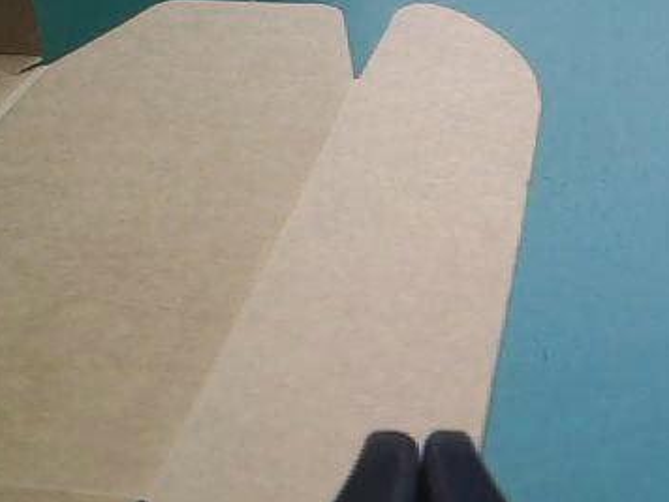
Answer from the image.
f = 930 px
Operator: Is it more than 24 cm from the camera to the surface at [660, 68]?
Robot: yes
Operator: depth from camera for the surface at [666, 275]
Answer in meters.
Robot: 0.307 m
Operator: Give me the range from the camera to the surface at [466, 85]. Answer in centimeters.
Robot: 39.9 cm
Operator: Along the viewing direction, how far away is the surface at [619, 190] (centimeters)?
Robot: 34.4 cm
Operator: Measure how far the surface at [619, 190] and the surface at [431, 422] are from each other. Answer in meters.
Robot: 0.136 m
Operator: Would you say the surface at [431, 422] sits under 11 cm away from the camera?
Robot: no
